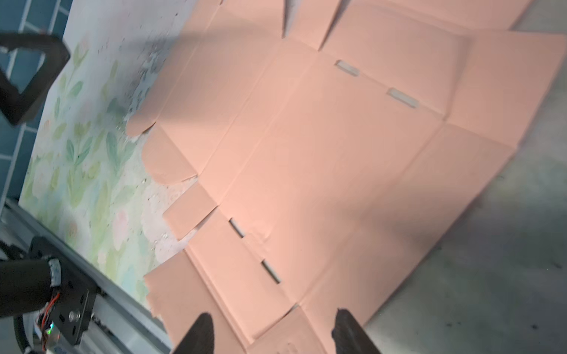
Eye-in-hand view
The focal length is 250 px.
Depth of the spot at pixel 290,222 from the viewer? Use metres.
0.190 m
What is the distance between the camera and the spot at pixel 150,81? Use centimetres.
30.8 cm
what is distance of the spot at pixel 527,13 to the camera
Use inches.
5.7 in
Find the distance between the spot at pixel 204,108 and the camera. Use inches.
10.0 in
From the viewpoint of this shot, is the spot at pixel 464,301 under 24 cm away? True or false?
True
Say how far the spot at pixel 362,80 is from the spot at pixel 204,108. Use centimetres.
15.4 cm
